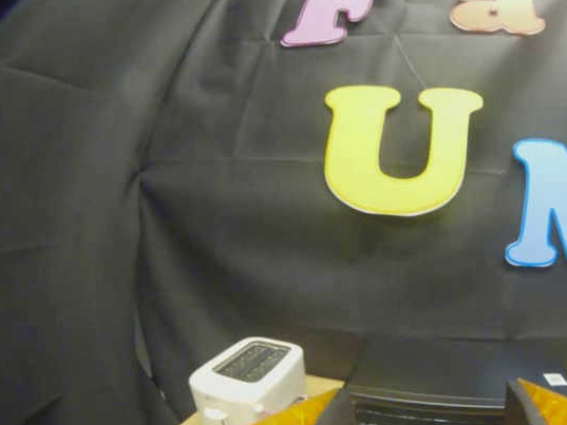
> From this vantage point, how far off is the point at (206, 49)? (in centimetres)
90.7 cm from the camera.
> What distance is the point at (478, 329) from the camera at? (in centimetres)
58.4 cm.
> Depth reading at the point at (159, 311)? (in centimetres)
The depth is 88.9 cm.
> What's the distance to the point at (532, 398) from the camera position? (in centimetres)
Depth: 8.9 cm.
